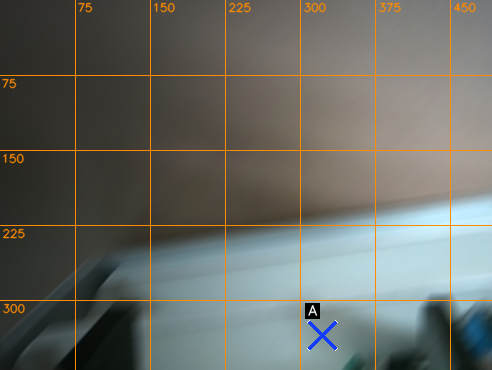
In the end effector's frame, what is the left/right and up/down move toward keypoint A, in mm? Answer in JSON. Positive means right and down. {"right_mm": 14, "down_mm": 28}
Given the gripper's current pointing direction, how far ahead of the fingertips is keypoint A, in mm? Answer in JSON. {"estimate_mm": 38}
